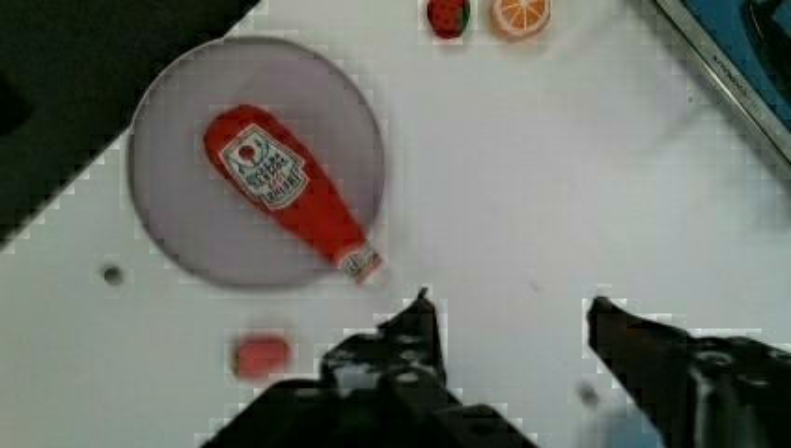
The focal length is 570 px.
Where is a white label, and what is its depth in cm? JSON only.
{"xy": [284, 191], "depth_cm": 52.0}
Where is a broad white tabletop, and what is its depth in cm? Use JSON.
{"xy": [523, 178], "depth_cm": 58.2}
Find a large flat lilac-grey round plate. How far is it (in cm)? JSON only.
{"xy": [172, 215], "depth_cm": 55.1}
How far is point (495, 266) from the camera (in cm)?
57.9
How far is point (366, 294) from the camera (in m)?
0.572
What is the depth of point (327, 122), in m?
0.560
